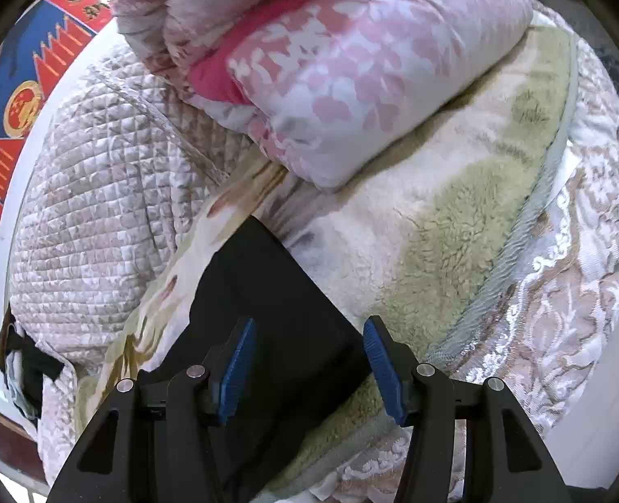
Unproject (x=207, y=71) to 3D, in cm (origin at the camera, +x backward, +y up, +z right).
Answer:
(-24.7, 23.9, -13.4)

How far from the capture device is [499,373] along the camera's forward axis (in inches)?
3.36

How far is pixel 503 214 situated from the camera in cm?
10.0

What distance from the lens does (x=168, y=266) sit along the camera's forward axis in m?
0.464

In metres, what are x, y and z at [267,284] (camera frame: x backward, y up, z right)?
(-0.169, -0.022, -0.028)

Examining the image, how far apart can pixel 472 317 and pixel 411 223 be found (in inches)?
2.45

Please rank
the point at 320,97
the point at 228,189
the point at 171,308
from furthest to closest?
1. the point at 228,189
2. the point at 171,308
3. the point at 320,97

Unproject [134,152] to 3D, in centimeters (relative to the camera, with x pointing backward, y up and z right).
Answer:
(-39.1, 20.6, -35.7)

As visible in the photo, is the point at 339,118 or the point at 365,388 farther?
the point at 339,118

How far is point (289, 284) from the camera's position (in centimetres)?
15.9

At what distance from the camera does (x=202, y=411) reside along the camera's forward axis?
5.9 cm

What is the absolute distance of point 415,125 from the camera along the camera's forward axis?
169 millimetres

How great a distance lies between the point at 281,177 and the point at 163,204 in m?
0.305

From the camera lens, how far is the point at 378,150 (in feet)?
0.570

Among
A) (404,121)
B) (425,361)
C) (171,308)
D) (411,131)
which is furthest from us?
(171,308)

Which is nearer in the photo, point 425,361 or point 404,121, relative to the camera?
point 425,361

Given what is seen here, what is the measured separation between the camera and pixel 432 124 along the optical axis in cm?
17.7

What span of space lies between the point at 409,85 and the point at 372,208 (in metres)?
0.092

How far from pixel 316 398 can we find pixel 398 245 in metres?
0.095

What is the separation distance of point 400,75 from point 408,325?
0.152m

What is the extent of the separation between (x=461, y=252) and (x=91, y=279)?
27.95 inches

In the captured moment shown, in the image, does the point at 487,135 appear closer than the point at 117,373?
Yes

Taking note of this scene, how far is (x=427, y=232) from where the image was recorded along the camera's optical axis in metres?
0.124
